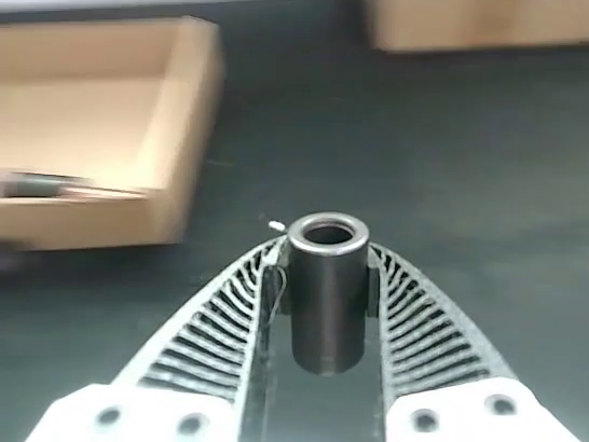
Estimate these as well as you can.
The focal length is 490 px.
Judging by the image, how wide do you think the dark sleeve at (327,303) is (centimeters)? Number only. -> 2.1
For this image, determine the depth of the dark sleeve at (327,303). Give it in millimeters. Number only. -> 119
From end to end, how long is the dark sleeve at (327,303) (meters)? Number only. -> 0.042
